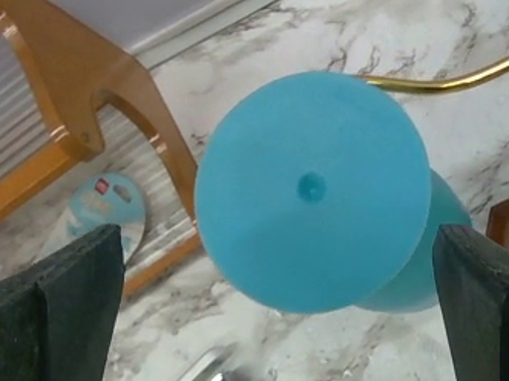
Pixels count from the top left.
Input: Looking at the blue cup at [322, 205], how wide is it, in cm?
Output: roughly 7.2 centimeters
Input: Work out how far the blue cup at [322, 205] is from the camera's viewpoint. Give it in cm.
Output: roughly 18.3 centimeters
